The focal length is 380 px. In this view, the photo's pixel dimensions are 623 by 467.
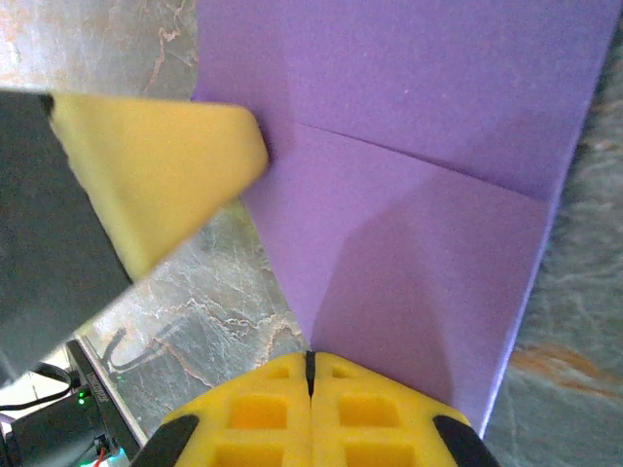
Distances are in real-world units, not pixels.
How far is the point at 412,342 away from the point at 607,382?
0.029 m

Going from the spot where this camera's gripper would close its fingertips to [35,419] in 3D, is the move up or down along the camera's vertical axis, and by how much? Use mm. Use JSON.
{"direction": "down", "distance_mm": 124}

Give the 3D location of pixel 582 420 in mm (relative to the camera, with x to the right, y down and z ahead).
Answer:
(38, 27, 53)

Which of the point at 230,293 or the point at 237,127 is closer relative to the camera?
the point at 237,127

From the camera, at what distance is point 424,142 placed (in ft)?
0.197

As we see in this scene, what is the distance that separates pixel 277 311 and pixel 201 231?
42mm

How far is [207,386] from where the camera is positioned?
154mm

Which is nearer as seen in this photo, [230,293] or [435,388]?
[435,388]

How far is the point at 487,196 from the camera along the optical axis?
5.5 centimetres

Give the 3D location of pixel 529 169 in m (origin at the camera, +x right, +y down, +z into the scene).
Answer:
(0.028, -0.008, 0.050)

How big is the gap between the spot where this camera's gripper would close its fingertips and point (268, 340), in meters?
0.023

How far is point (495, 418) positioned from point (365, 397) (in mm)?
22

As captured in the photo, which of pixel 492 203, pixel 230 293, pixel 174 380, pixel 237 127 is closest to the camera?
pixel 492 203

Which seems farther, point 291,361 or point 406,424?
point 291,361

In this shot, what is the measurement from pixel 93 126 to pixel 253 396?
5.6 cm

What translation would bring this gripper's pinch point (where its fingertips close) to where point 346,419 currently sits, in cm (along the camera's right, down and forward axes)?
(0.5, 0.1, -2.1)

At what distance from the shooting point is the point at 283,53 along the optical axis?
79 mm

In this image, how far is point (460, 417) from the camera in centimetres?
6.4

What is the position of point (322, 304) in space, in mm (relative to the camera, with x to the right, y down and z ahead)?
(2, 17, 87)

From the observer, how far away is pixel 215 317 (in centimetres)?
13.3

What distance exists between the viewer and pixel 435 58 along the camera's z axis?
0.183 ft

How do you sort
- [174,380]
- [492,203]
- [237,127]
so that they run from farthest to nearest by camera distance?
[174,380], [237,127], [492,203]

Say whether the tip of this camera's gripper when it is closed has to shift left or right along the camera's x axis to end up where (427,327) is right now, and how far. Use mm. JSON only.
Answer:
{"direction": "right", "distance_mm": 19}

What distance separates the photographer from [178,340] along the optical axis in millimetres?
167

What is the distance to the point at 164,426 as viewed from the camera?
0.062 meters

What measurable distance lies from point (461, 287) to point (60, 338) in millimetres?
73

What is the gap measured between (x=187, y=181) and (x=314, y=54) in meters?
0.035
